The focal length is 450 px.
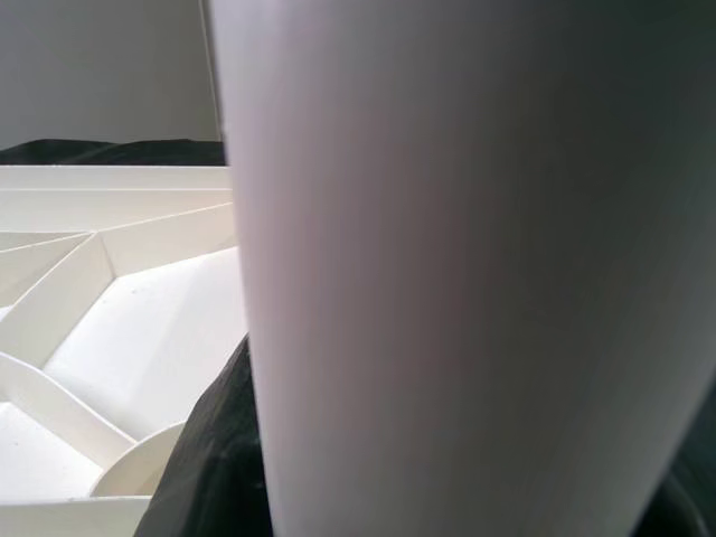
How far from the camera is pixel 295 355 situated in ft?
0.197

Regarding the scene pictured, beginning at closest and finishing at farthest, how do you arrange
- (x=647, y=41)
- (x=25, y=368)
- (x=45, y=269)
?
(x=647, y=41) < (x=25, y=368) < (x=45, y=269)

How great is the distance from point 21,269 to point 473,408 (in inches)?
10.34

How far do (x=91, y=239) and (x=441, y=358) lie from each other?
258 millimetres

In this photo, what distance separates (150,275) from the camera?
0.864 feet

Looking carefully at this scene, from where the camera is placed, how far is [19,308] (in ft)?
0.656

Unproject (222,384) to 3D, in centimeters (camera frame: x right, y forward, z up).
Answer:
(-2.2, 7.2, -1.9)

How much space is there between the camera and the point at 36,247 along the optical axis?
0.787 feet

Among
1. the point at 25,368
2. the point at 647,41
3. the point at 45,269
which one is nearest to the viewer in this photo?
the point at 647,41

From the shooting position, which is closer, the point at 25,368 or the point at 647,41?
the point at 647,41

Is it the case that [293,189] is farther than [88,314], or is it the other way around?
[88,314]

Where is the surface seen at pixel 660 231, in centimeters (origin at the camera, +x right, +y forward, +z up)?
(3.2, 4.8, 0.3)

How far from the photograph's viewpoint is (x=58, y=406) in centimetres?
16.3

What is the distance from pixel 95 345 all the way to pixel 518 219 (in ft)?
0.702

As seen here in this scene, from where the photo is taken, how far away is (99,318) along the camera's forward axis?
0.226 metres

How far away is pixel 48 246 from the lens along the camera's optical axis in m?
0.242

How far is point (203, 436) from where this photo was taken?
61 millimetres

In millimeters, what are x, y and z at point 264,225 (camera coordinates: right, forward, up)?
(-12, 59, 5)

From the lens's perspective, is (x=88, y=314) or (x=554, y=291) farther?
(x=88, y=314)

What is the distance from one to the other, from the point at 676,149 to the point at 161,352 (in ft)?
0.654

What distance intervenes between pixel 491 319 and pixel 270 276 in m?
0.030

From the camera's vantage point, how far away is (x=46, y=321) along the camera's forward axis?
0.682 ft

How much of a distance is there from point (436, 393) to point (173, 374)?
0.157 metres
